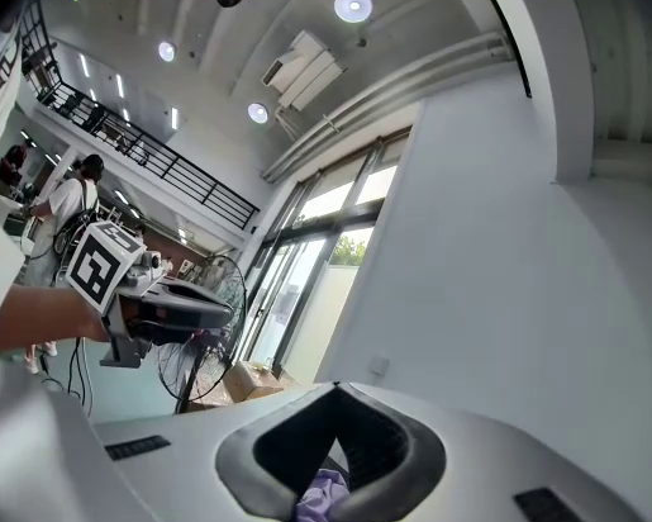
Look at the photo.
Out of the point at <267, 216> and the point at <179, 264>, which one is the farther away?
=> point at <179, 264>
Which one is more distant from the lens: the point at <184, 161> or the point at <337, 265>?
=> point at <184, 161>
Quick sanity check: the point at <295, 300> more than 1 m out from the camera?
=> Yep
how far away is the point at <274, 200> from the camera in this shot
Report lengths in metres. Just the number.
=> 4.44
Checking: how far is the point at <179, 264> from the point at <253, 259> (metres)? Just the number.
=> 2.94
